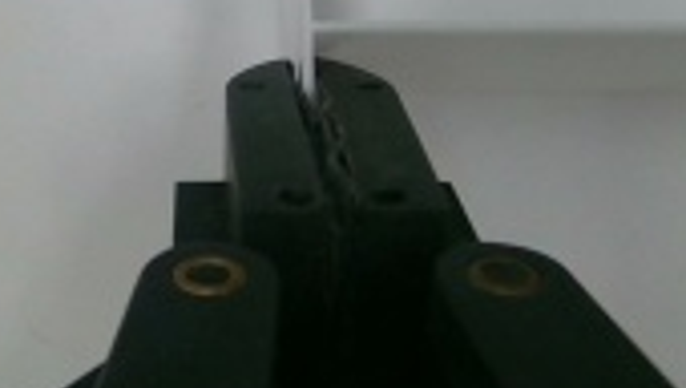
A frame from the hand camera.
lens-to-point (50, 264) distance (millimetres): 173
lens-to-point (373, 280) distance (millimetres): 84
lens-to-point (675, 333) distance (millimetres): 189
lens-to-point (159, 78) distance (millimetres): 181
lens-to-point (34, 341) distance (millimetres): 171
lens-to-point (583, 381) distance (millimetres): 66
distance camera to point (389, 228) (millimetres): 83
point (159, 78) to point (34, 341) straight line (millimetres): 59
